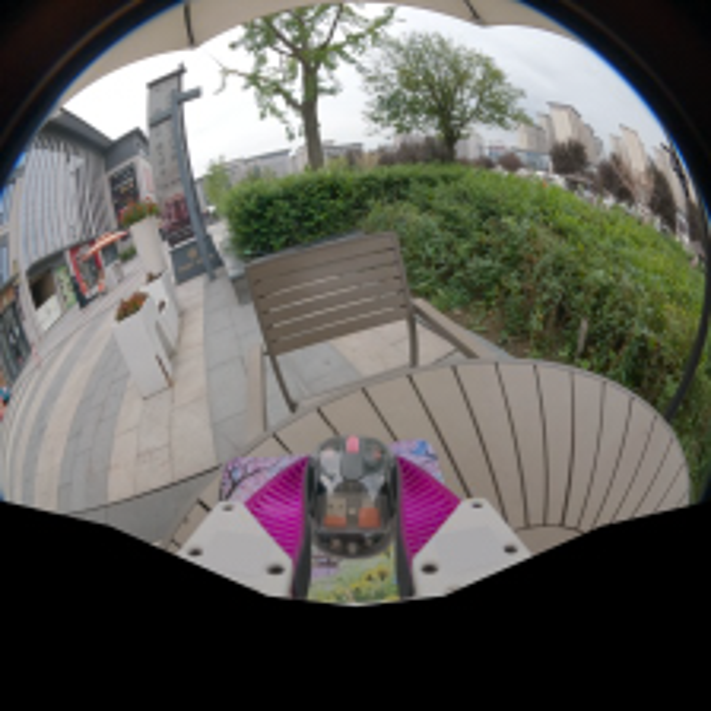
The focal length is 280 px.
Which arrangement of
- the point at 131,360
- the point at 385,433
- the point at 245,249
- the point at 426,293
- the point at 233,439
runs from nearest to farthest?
the point at 385,433 → the point at 233,439 → the point at 131,360 → the point at 426,293 → the point at 245,249

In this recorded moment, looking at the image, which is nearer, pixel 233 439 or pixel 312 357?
pixel 233 439

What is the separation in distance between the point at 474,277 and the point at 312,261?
1.529 meters

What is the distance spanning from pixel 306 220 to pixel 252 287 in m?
2.575

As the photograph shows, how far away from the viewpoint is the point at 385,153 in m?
4.822

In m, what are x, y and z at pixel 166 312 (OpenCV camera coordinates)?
(-1.855, -0.410, 2.237)

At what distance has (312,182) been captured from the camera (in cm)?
276.4

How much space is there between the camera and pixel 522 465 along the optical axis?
0.892 feet

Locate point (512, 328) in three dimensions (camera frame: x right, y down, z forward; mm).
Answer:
(1049, -174, 1646)

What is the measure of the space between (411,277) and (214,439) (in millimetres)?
1918

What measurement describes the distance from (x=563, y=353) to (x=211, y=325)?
2926mm

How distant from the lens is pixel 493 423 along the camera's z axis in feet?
1.087

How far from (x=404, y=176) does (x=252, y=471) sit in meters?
3.834

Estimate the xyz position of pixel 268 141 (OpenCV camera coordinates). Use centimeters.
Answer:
(-161.9, -393.6, 377.4)

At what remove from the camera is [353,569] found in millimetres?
209

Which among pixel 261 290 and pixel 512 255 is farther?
pixel 512 255

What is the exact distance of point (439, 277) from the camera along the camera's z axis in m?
2.141

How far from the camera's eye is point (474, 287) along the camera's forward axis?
6.467ft

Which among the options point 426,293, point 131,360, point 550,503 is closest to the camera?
point 550,503

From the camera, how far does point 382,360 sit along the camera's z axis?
1.730 metres

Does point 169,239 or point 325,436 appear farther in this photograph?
point 169,239

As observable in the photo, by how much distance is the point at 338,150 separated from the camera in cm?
436.1

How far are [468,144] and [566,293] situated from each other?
5802mm
